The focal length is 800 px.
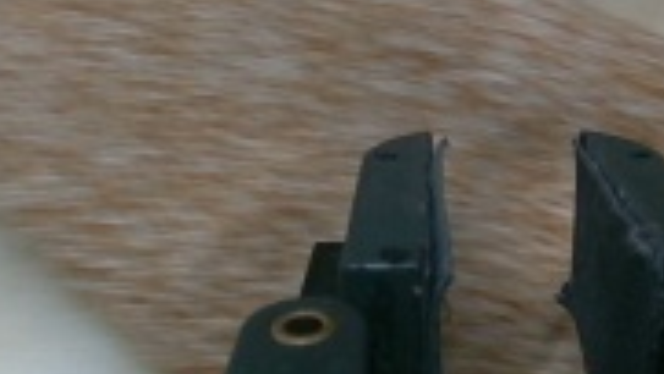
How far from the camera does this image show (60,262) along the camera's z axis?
132 millimetres

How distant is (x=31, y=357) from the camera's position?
5.50 inches

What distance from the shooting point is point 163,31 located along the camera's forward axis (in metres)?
0.16

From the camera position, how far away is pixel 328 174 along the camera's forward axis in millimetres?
143

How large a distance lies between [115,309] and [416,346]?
63 mm

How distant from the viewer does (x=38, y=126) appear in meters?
0.14

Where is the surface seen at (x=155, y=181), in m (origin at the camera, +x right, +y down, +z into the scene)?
(-0.029, -0.001, 0.139)

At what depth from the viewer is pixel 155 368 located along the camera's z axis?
0.12 meters

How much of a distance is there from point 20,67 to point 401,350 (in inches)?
4.12

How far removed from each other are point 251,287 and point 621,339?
6.1 centimetres

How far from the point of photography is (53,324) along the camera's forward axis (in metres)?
0.14

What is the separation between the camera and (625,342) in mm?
81

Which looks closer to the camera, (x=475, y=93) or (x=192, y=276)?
(x=192, y=276)

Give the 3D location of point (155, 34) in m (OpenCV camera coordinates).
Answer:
(-0.033, -0.029, 0.158)

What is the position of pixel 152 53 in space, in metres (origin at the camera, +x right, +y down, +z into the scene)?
(-0.033, -0.025, 0.155)

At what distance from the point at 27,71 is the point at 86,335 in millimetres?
50

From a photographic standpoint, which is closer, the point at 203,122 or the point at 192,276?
the point at 192,276

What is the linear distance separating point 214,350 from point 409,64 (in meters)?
0.07

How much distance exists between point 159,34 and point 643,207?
0.346 ft

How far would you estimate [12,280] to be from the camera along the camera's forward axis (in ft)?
0.47

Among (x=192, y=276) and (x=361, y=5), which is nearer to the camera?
(x=192, y=276)
